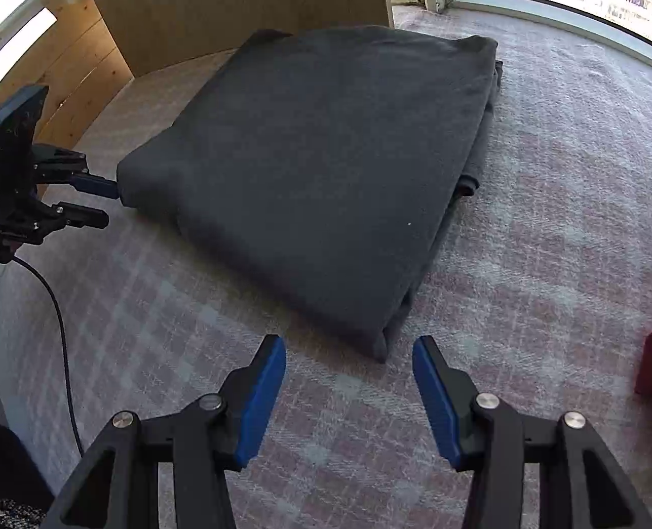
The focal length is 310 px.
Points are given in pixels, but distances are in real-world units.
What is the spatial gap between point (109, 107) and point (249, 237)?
559mm

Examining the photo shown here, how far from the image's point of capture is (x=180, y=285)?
0.185m

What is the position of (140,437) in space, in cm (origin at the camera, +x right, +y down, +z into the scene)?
(-5.3, 4.8, 6.6)

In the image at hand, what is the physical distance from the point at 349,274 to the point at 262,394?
0.069m

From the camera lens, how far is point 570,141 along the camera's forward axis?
151 mm

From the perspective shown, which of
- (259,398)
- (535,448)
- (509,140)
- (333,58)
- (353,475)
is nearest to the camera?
(535,448)

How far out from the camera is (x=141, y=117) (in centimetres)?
33.8

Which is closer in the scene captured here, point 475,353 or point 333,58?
point 475,353

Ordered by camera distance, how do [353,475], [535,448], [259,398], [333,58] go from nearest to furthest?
[535,448]
[259,398]
[353,475]
[333,58]

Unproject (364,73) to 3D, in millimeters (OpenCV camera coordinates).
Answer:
(27, -143, 198)

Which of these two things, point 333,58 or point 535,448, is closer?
point 535,448

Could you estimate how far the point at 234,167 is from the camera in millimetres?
184

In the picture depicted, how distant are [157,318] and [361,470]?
0.152m

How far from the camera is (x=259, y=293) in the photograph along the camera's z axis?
0.167 meters

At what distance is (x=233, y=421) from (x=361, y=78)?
0.222 m

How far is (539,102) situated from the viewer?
0.561 ft

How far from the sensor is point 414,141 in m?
0.162

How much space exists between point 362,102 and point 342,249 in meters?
0.109

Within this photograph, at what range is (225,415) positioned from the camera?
0.077 m

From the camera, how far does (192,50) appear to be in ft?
1.291

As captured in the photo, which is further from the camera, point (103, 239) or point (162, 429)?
point (103, 239)

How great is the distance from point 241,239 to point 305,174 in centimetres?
5.0

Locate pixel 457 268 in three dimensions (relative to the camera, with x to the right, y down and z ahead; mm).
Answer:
(64, 2, 143)
